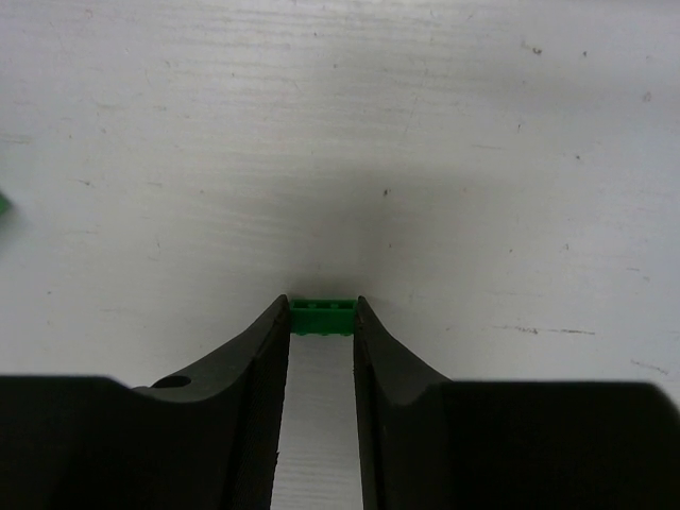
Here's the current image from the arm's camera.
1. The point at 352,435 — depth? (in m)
0.172 metres
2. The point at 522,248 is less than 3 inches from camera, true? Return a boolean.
false
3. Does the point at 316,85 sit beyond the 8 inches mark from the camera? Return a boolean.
false
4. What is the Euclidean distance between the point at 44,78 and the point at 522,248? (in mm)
161 millimetres
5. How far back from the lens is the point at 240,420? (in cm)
7.1 centimetres
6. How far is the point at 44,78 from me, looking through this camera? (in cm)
12.5 centimetres
